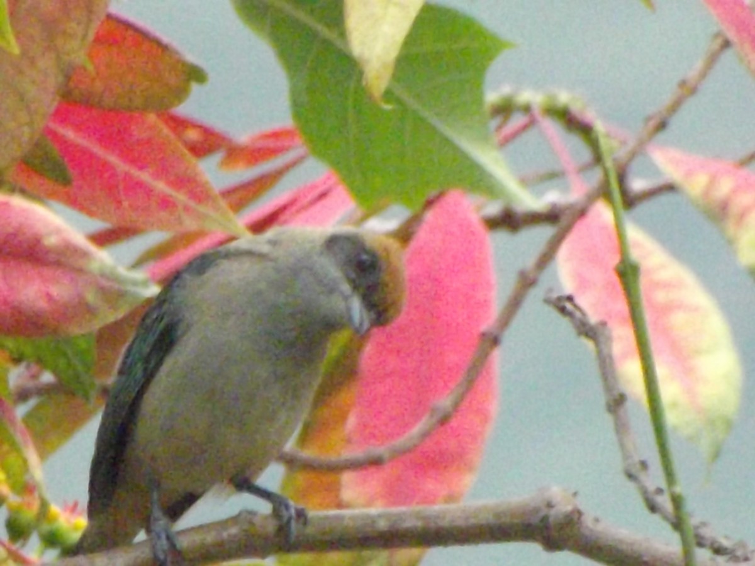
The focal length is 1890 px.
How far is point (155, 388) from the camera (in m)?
0.59
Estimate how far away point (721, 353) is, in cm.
46.9
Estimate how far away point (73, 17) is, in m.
0.37
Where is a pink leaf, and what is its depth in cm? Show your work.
Pixel: (428, 365)
Opposite edges: (401, 503), (462, 193)
Size in the image = √((462 − 401)² + (503 − 193)²) = 316 px
True size ≈ 8.1 cm
Distance = focal length × true size / size in the image = 1890 × 8.1 / 316 = 48.4 cm
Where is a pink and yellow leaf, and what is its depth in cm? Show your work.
Pixel: (668, 321)
Opposite edges: (582, 219), (729, 427)
Size in the image = √((729 − 582)² + (427 − 219)²) = 255 px
True size ≈ 6.5 cm
Distance = focal length × true size / size in the image = 1890 × 6.5 / 255 = 48.2 cm
